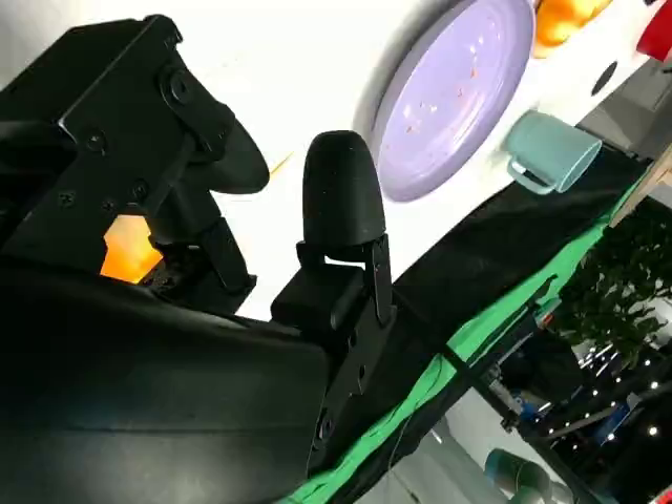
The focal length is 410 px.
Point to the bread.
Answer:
[128,249]

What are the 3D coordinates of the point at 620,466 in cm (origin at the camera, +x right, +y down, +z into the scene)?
(330.6, 246.6, 474.8)

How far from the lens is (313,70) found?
25.5 centimetres

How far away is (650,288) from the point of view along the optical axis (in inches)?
141.97

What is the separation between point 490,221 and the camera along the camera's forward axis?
0.97m

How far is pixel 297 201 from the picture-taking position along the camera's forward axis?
1.083 ft

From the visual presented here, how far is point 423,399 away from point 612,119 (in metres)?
1.68

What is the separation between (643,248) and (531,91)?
4.01 meters

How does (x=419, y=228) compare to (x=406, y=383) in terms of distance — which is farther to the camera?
(x=406, y=383)

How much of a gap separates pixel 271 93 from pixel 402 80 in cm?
9.4

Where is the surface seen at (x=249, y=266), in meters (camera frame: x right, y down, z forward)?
(-0.072, 0.009, 0.344)

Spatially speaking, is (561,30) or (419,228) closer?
(561,30)

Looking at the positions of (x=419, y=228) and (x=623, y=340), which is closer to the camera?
(x=419, y=228)

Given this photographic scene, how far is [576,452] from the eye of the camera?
5.29 metres

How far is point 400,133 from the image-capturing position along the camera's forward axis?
1.184 ft

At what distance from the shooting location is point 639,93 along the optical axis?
1.75 metres

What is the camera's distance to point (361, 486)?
1.13 metres

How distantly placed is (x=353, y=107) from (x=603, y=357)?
571.3cm
